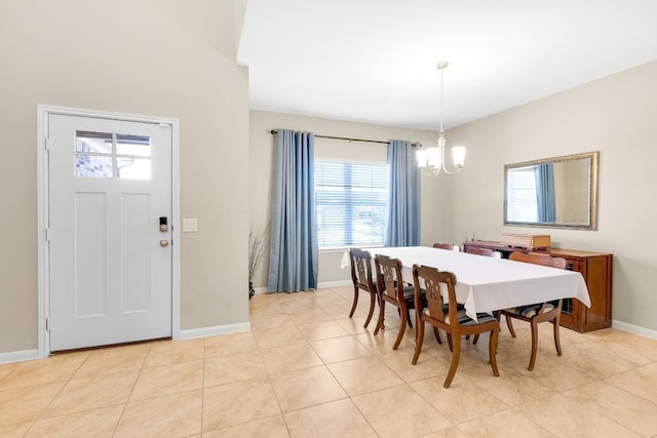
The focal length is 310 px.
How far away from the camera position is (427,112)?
455 centimetres

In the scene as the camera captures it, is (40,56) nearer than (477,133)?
Yes

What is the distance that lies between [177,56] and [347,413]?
3264 mm

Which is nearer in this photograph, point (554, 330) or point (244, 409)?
point (244, 409)

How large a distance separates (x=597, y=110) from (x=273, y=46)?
11.5 ft

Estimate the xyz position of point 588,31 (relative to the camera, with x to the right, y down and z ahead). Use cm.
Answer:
(208, -150, 248)

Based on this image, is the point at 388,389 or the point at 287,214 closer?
the point at 388,389

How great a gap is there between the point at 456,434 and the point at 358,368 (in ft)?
2.78

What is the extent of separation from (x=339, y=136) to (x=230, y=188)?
2392 millimetres

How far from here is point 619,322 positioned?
323cm

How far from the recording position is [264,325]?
3.33 meters

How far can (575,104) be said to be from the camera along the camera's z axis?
11.8 feet

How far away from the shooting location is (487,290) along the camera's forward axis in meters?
2.07

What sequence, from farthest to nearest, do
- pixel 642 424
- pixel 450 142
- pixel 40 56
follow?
pixel 450 142 → pixel 40 56 → pixel 642 424

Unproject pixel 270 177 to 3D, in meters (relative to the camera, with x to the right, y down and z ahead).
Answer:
(-0.86, -0.61, 4.59)

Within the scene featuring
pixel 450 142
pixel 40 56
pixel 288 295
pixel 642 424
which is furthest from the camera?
pixel 450 142

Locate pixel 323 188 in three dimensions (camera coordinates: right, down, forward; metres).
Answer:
(-0.07, -0.49, 4.96)

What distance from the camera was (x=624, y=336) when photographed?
3035mm

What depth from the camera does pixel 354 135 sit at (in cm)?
507

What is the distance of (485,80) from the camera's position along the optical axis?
11.2 ft

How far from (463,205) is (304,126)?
115 inches

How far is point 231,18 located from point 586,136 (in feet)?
13.2

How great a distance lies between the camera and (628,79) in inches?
124
